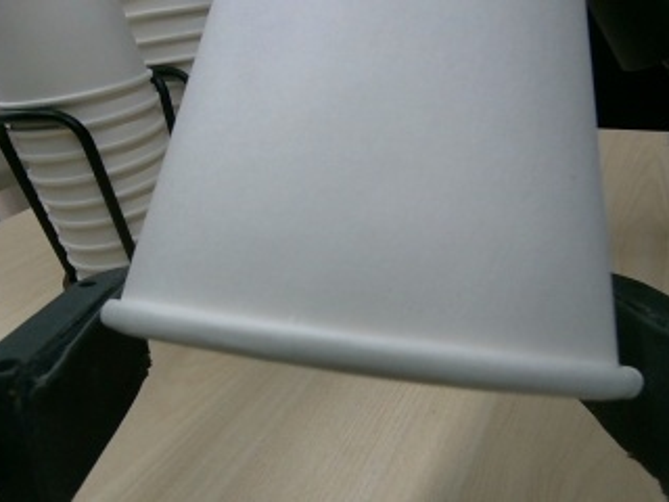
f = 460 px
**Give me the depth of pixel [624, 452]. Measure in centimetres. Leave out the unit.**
17.8

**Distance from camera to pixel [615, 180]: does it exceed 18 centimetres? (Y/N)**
Y.

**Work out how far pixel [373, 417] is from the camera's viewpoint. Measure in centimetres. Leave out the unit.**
20.2

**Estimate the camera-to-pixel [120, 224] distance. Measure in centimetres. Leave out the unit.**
25.0

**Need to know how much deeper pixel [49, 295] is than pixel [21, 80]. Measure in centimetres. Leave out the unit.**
9.0

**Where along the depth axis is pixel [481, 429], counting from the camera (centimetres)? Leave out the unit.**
19.1

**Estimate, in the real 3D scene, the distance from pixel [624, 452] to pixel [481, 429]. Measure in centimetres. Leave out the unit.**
5.2

